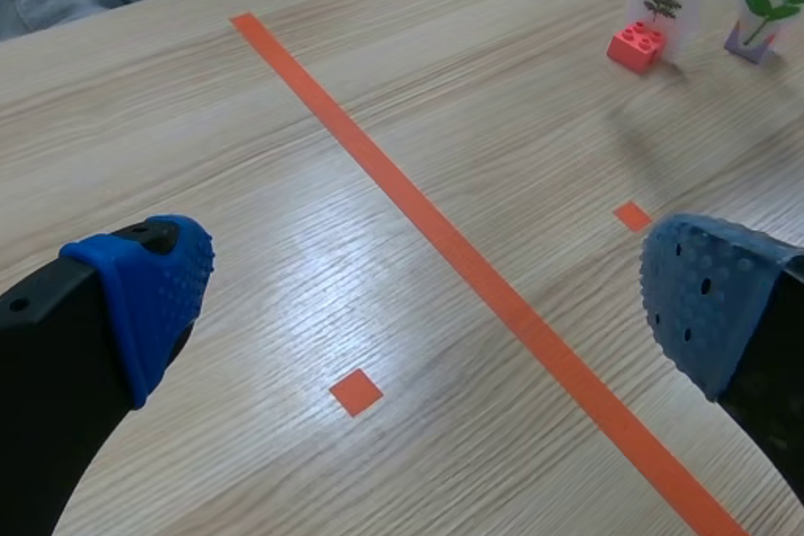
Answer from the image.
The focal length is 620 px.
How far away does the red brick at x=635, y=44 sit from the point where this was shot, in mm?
Around 487 millimeters.
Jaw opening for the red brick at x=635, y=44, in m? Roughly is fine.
About 0.04 meters across.
